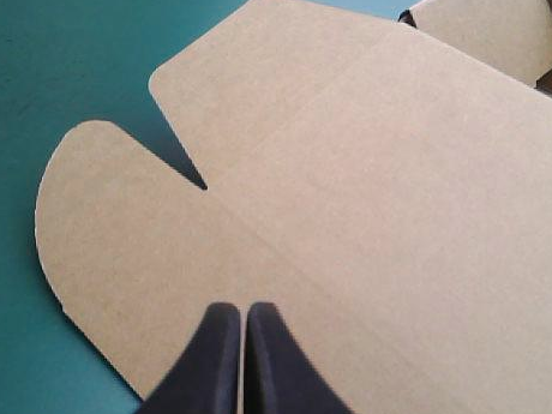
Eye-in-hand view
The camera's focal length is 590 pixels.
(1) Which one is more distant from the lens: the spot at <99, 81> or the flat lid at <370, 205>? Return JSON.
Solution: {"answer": "spot at <99, 81>"}
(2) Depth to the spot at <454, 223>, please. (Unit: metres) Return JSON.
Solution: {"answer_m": 0.324}
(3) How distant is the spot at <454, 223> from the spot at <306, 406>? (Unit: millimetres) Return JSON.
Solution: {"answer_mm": 258}
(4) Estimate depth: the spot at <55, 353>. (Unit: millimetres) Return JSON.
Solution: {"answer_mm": 289}
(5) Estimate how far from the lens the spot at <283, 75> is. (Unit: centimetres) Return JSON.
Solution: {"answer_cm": 38.4}
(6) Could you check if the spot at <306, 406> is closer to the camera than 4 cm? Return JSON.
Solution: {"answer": false}
